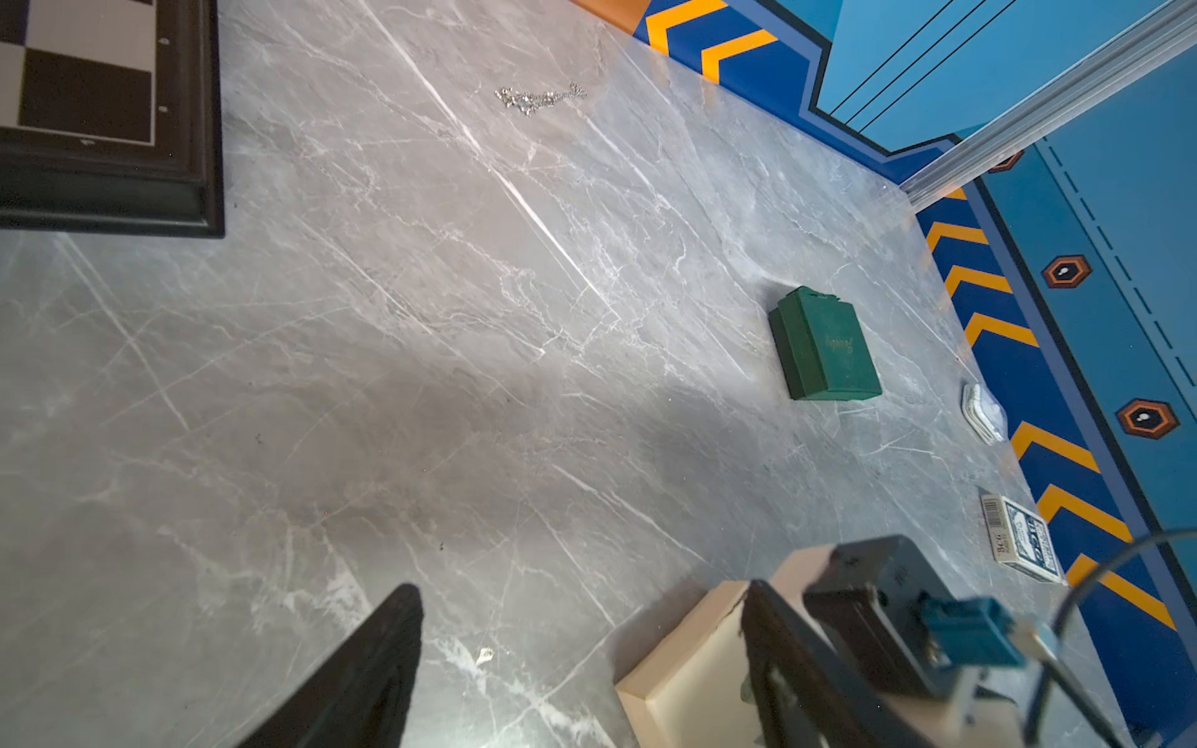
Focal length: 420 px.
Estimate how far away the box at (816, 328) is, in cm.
34.5
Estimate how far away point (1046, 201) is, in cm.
60.4
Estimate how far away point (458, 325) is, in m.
0.243
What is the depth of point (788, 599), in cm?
13.6
